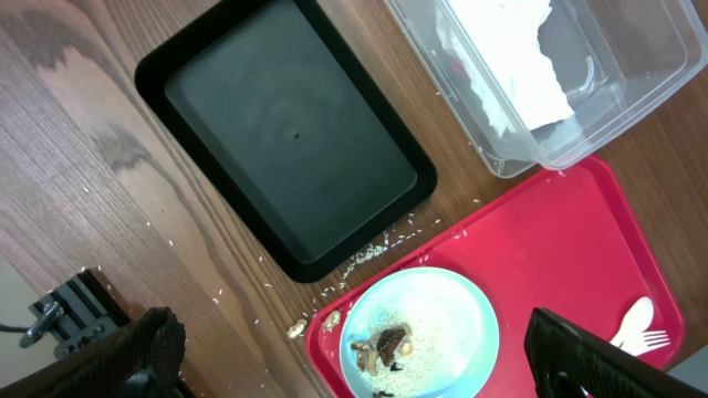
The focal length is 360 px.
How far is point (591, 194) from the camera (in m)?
0.43
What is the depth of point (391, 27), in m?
0.39
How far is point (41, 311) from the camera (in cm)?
38.2
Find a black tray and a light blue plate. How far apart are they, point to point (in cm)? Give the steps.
Black tray: at (259, 90), depth ≈ 38.9 cm
Light blue plate: at (436, 285), depth ≈ 42.0 cm
Difference in the image plane ≈ 29.6 cm
Depth difference = 42.0 - 38.9 = 3.1 cm
Distance = √(difference in the image plane² + depth difference²) = √(29.6² + 3.1²) = 29.8 cm
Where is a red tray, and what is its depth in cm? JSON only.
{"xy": [551, 250], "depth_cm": 43.6}
